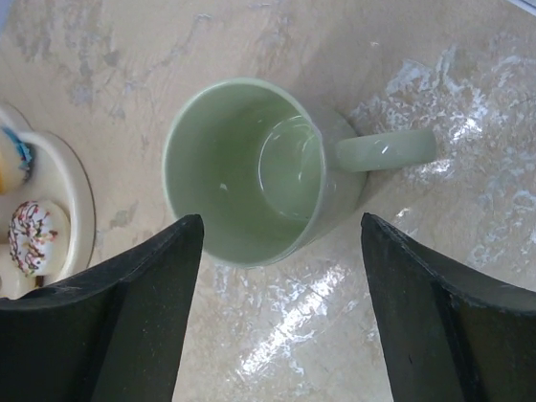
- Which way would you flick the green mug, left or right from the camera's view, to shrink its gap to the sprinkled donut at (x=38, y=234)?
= left
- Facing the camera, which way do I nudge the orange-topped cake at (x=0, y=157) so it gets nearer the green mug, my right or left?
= left
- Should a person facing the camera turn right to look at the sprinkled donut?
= yes
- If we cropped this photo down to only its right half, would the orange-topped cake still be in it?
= no
